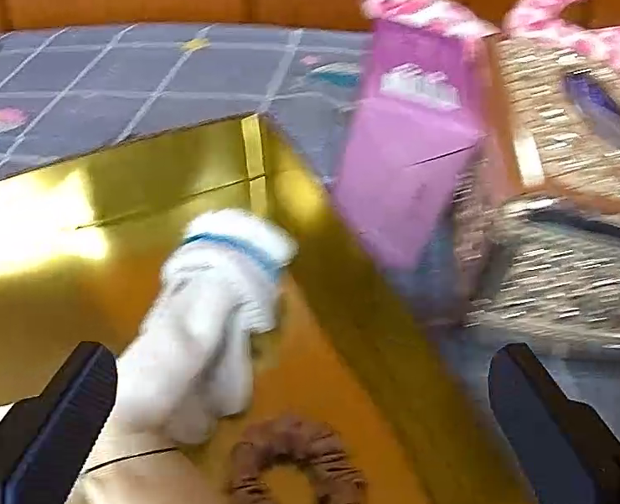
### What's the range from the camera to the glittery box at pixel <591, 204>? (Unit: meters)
Close to 0.181 meters.

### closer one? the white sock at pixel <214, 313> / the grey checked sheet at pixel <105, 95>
The white sock, I think.

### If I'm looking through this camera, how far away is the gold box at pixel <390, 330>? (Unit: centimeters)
Roughly 22.4 centimeters from the viewpoint.

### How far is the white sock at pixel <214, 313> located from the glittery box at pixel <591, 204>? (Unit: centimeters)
About 16.5 centimeters apart.

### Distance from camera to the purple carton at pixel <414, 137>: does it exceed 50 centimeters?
No.

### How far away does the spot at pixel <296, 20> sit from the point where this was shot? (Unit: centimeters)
55.7 centimeters or so.

